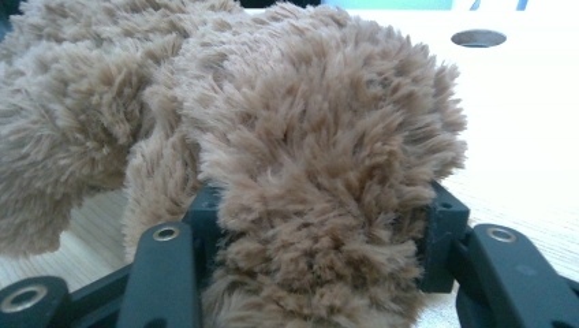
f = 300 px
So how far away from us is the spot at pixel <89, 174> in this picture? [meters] 0.131 meters
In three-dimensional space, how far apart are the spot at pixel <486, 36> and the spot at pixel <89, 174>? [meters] 0.376 meters
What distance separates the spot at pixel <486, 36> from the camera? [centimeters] 31.2 centimeters
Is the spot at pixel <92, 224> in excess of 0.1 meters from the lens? yep
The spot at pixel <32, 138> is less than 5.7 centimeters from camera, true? nope
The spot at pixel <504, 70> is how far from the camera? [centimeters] 25.9 centimeters
